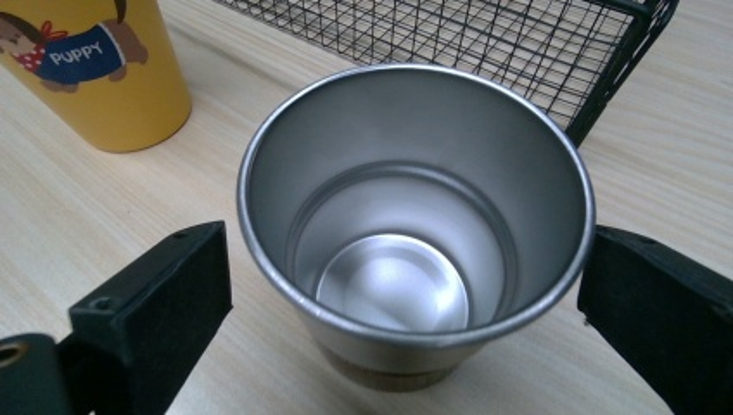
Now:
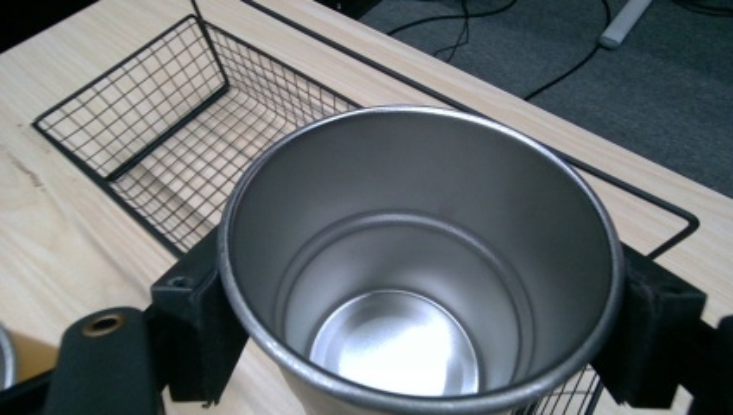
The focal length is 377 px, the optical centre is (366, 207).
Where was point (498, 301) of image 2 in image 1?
moved
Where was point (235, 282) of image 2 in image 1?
on the gripper
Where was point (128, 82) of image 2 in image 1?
out of view
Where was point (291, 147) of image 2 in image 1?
on the gripper
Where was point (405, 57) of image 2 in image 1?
out of view
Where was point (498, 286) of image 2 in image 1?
moved
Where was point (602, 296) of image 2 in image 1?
on the gripper
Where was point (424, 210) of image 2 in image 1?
moved
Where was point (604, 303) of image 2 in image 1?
on the gripper
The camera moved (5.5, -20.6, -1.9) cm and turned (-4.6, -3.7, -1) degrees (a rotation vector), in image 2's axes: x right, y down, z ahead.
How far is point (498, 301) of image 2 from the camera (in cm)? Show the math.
Match in image 1: it moved, so can't triangulate
Depth ≈ 9.7 cm
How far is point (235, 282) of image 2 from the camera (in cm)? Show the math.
Match in image 1: it moves with the camera, so can't triangulate
Depth ≈ 6.0 cm
